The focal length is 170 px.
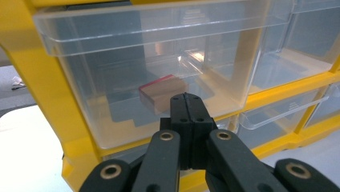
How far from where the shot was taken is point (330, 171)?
22.3cm

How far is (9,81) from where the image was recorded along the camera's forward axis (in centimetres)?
163.4

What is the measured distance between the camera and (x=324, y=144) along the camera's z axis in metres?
0.256

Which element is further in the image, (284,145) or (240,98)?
(284,145)

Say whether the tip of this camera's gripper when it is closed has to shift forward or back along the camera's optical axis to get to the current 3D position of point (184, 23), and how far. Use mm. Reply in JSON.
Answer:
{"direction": "back", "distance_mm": 24}

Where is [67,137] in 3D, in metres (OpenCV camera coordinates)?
(-0.059, 0.023, 0.099)

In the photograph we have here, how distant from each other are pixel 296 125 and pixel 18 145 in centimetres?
40.9

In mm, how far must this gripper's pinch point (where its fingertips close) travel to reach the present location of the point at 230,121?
65

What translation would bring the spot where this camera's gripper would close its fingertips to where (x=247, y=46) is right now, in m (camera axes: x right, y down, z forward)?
(0.046, -0.043, 0.010)

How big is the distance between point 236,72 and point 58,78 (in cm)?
11.9

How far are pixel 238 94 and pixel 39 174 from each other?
0.266 m

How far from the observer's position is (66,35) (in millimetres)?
71

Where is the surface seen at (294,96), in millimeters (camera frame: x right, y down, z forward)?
(126, 0, 175)

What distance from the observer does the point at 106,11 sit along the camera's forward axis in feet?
0.240

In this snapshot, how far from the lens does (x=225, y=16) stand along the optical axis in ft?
0.319

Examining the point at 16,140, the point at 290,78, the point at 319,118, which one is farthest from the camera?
the point at 16,140

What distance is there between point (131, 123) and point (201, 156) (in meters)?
0.047

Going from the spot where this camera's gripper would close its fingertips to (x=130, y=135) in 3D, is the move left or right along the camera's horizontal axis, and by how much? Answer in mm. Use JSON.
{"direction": "left", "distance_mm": 34}

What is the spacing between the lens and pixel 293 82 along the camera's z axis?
172mm

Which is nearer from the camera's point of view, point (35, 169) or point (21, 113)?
point (35, 169)

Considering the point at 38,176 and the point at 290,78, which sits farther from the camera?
the point at 38,176

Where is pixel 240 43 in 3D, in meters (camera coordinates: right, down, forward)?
(0.051, -0.038, 0.123)

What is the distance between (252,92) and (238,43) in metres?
0.053

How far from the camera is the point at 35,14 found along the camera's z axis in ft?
0.214

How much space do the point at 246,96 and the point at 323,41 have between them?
93 millimetres

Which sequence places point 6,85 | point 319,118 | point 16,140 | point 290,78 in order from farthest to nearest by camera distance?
point 6,85 > point 16,140 > point 319,118 > point 290,78

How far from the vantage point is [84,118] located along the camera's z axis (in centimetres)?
10.0
